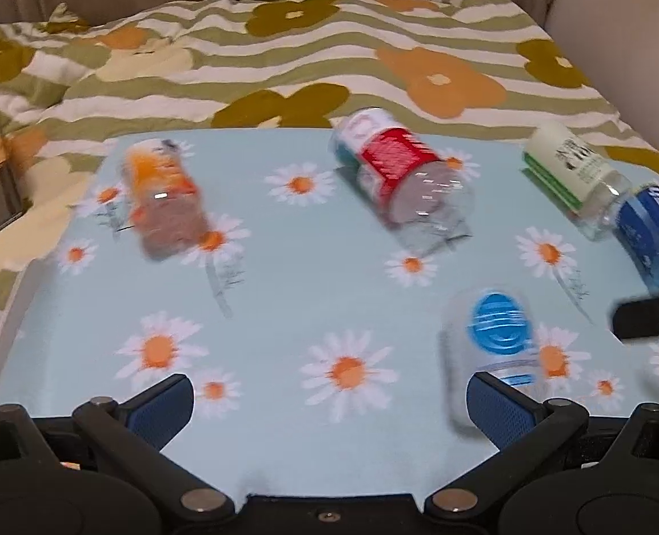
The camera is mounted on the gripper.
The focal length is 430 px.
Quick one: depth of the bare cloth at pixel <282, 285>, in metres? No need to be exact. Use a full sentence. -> The bare cloth at pixel <282, 285> is at a depth of 0.31 metres.
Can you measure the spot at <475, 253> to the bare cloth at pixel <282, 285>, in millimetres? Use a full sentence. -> The actual distance between the spot at <475, 253> and the bare cloth at pixel <282, 285> is close to 155 millimetres.
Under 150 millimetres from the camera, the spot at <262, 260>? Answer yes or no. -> no
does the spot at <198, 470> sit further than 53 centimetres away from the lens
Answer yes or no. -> no
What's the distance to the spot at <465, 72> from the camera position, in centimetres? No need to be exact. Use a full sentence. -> The spot at <465, 72> sits 85 centimetres from the camera.
